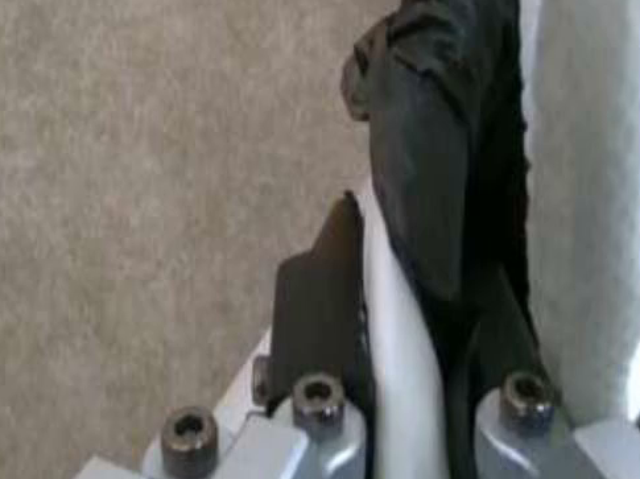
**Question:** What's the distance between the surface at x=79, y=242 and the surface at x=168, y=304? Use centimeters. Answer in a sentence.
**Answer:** The segment joining the surface at x=79, y=242 and the surface at x=168, y=304 has a length of 7.2 cm.

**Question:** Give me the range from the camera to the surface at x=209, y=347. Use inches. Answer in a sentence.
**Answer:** The camera is separated from the surface at x=209, y=347 by 19.1 in.

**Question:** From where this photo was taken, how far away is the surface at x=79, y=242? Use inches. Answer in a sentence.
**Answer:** The camera sees the surface at x=79, y=242 at a depth of 18.5 in.

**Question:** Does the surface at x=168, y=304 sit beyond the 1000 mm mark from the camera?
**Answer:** No.

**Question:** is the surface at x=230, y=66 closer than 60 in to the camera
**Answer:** Yes.

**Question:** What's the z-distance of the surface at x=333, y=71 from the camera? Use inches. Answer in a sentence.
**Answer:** Relative to the camera, the surface at x=333, y=71 sits at a depth of 25.9 in.

